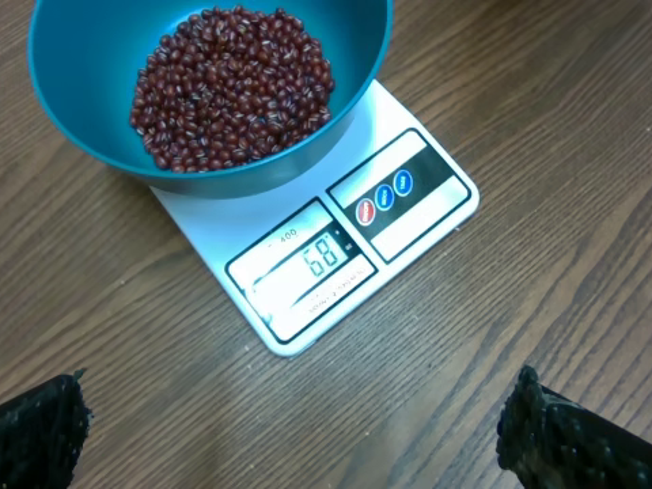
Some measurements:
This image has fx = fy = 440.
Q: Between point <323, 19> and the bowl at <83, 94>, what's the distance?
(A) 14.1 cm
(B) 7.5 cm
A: A
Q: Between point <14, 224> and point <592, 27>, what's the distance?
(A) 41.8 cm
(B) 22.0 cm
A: A
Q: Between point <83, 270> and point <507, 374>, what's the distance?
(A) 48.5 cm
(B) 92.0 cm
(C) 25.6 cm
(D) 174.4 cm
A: C
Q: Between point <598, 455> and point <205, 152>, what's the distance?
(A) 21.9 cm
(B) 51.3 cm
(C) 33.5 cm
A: A
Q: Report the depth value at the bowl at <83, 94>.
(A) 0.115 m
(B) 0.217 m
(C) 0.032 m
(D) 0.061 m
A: B
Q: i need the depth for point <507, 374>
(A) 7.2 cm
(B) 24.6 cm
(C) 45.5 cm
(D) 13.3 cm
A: B
